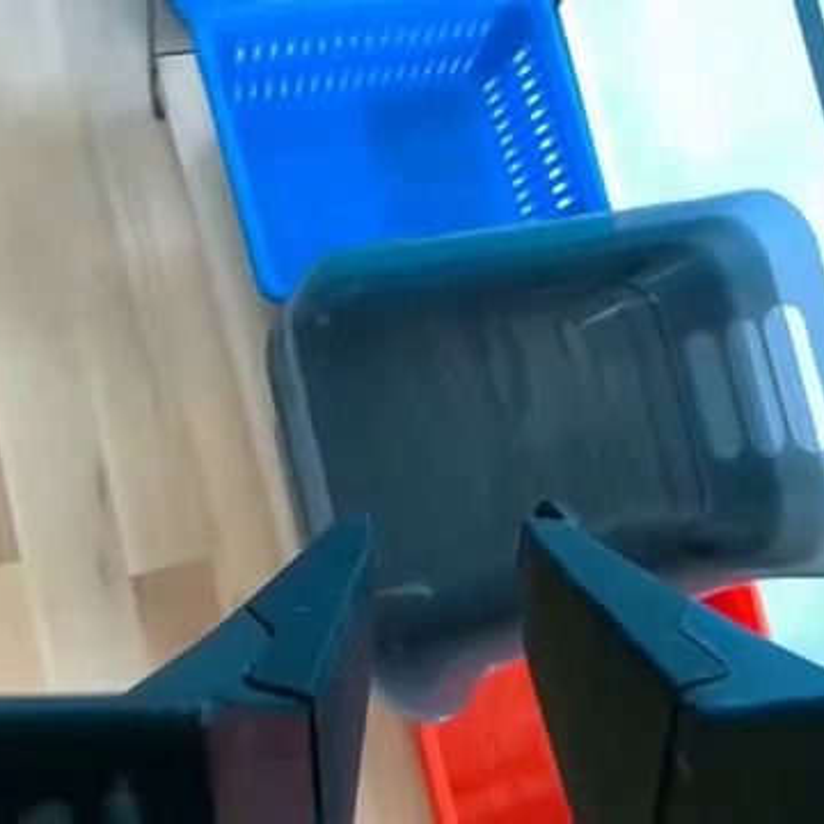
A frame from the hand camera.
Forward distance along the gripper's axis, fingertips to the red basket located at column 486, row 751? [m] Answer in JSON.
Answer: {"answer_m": 0.193}
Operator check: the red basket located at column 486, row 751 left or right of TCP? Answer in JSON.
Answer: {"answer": "right"}
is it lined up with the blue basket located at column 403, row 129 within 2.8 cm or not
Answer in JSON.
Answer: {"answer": false}
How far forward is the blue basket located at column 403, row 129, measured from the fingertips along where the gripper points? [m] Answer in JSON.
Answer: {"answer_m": 0.332}
